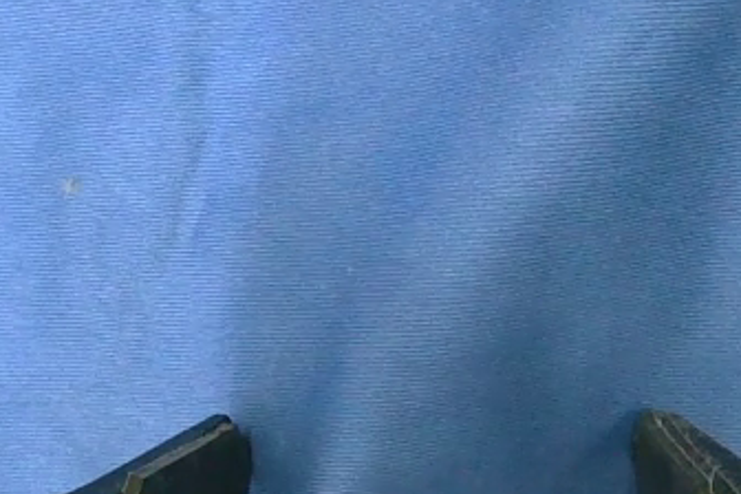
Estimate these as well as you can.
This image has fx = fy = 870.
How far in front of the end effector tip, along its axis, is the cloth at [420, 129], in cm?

Looking down the gripper's axis, the fingertips are behind the cloth at [420, 129] by 3.2 cm.

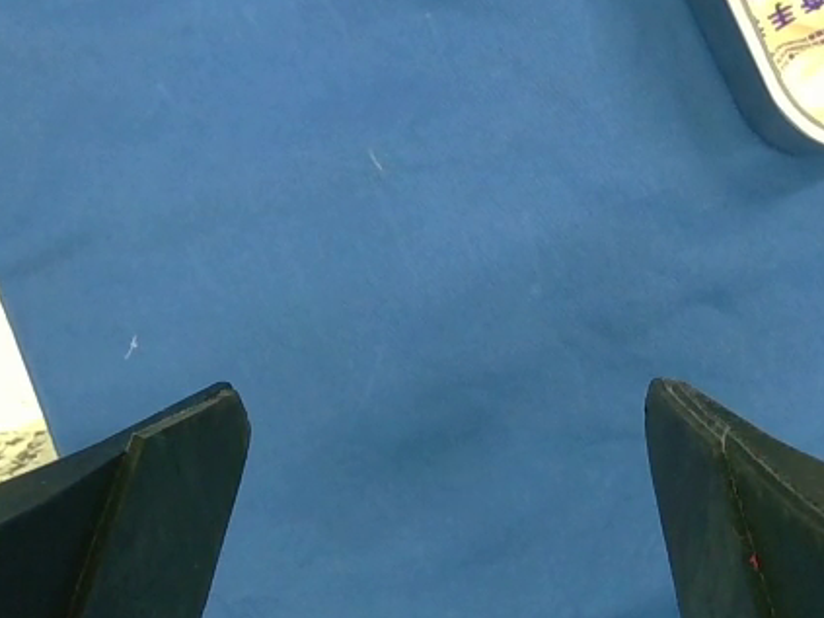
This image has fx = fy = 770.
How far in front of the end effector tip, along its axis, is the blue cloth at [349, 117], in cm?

Looking down the gripper's axis, the fingertips are behind the blue cloth at [349, 117] by 12.8 cm.

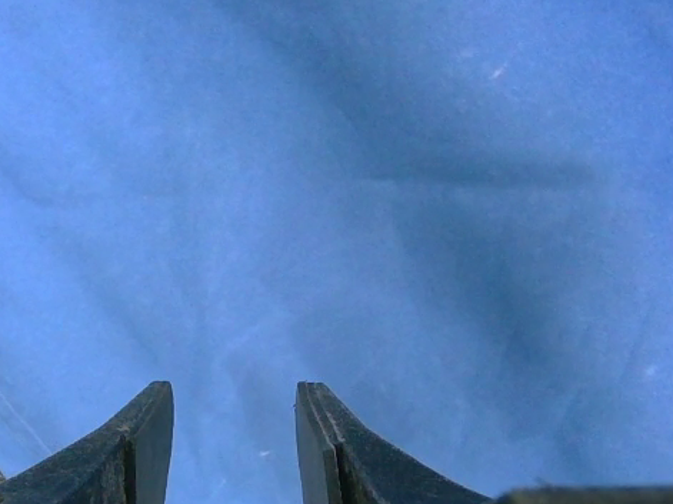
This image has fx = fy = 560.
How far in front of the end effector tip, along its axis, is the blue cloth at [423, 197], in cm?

Looking down the gripper's axis, the fingertips are behind the blue cloth at [423, 197] by 5.2 cm.

